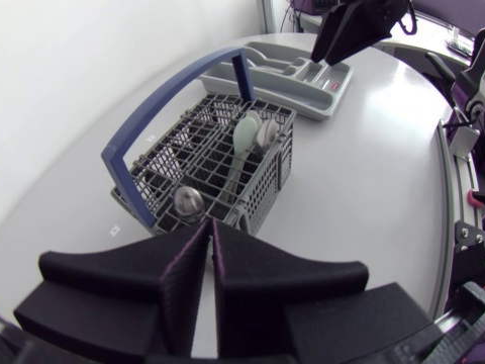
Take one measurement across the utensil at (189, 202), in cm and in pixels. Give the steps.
True size: about 2.8 cm
Endpoints: (175, 210), (201, 197)
Apparent size = sqrt((201 - 175)^2 + (210 - 197)^2) = 29 px
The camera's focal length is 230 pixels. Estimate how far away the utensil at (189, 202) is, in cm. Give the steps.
Depth = focal length * true size / apparent size = 230 * 2.8 / 29 = 22.2 cm
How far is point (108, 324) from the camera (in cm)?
3.1
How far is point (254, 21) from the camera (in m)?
1.211
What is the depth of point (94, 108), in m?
0.627
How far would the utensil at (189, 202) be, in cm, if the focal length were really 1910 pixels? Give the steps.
Depth = focal length * true size / apparent size = 1910 * 2.8 / 29 = 184.4 cm
